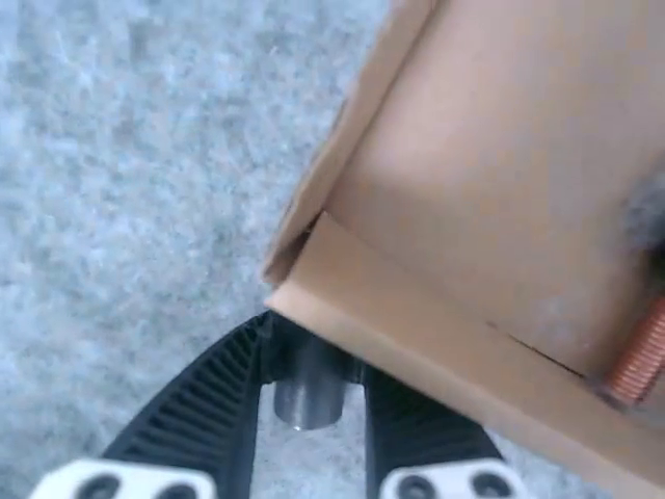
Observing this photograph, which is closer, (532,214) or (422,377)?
(422,377)

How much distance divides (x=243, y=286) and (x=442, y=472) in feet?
0.215

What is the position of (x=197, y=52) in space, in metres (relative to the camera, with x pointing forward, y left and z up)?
(0.107, 0.033, 0.045)

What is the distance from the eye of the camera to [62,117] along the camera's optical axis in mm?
113

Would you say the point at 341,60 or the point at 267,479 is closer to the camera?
the point at 341,60

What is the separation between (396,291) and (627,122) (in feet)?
0.206

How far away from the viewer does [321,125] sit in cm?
10.8

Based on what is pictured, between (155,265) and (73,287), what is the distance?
2.4 cm

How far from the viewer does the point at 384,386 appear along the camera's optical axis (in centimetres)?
10.1

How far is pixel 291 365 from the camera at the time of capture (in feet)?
0.369

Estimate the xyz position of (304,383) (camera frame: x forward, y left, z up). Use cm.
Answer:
(11.2, 0.9, -3.2)

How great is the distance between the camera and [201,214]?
11.6 cm

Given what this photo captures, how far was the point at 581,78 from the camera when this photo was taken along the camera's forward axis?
101mm

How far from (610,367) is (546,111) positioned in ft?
0.212

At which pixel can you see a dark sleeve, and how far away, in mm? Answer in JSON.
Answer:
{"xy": [303, 399], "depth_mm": 112}

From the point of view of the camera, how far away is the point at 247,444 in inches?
3.67

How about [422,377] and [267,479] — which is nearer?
[422,377]

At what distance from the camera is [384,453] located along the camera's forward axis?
0.084 m
